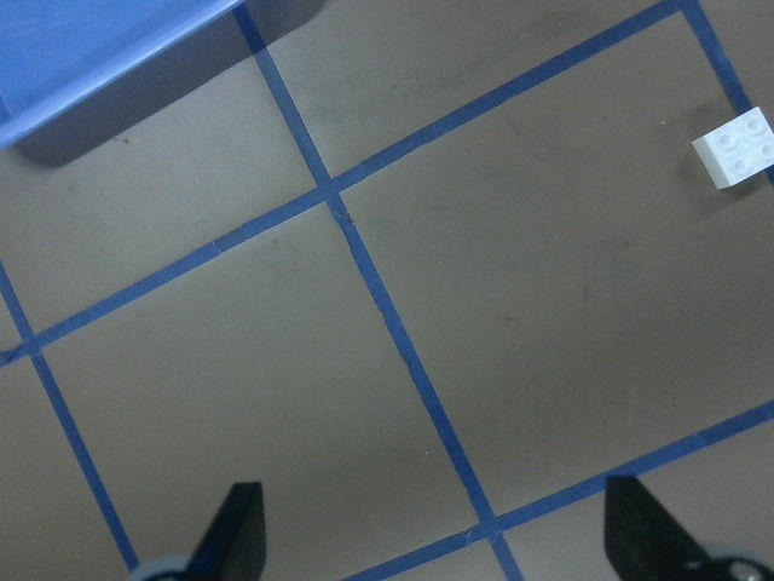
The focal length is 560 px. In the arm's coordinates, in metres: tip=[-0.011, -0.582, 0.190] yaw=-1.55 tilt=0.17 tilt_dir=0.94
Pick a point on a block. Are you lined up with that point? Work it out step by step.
Block: at (738, 150)
Where the gripper would land: (453, 386)
Offset right in the picture ~ 0.159 m
Offset up in the picture ~ 0.134 m
Picture right, in the arm's axes = (cos(yaw), sin(yaw)) = (cos(-1.55), sin(-1.55)) = (0.021, -1.000)
Picture up, in the arm's axes = (-sin(yaw), cos(yaw)) = (1.000, 0.021)
Move = offset right * picture right + offset up * picture up = 0.159 * (0.021, -1.000) + 0.134 * (1.000, 0.021) = (0.137, -0.156) m
New position = tip + move = (-0.011, -0.582) + (0.137, -0.156) = (0.126, -0.738) m
Distance to move = sqrt(0.137**2 + (-0.156)**2) = 0.208 m
Lined up (within 0.02 m)? 0.208 >= 0.02, so no
